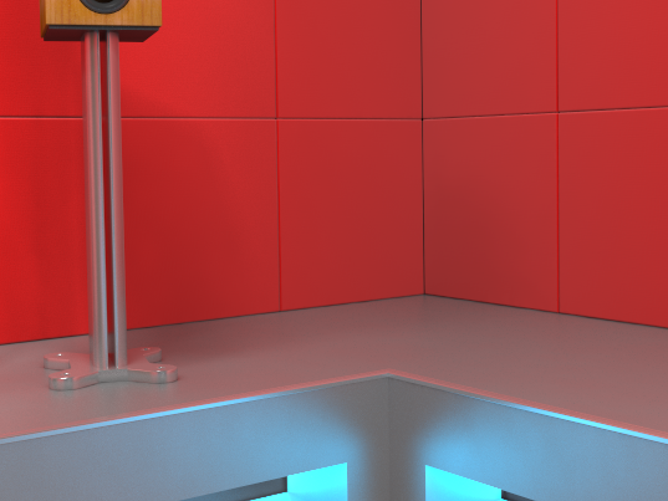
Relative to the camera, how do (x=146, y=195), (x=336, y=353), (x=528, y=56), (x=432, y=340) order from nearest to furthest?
1. (x=336, y=353)
2. (x=432, y=340)
3. (x=146, y=195)
4. (x=528, y=56)

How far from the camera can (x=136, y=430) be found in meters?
1.75

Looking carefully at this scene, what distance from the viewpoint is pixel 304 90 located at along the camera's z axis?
2866 mm

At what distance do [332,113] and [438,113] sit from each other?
33cm

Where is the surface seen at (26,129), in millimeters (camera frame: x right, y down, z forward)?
(-680, -267, 2419)

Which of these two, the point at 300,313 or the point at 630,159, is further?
the point at 300,313

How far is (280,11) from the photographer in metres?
2.81

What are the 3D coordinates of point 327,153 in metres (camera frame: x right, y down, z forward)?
(-0.02, -0.26, 2.93)

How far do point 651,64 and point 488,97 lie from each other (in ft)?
1.69

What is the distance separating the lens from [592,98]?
104 inches

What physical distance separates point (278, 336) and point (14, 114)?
76 centimetres

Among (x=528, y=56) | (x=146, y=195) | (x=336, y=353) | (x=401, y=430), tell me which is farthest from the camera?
(x=528, y=56)

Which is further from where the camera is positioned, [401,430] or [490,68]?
[490,68]

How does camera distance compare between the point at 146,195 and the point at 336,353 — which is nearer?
the point at 336,353

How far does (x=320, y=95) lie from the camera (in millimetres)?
2901

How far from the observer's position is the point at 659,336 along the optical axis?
2.42 metres

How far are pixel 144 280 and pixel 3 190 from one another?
0.41 m

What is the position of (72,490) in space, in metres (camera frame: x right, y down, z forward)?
(-0.40, 0.37, 1.69)

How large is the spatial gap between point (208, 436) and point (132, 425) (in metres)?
0.14

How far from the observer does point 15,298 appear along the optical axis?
2.43 m

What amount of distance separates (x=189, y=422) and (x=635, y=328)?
1.17 m

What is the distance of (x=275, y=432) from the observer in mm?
1911

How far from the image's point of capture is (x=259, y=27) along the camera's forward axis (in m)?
2.77
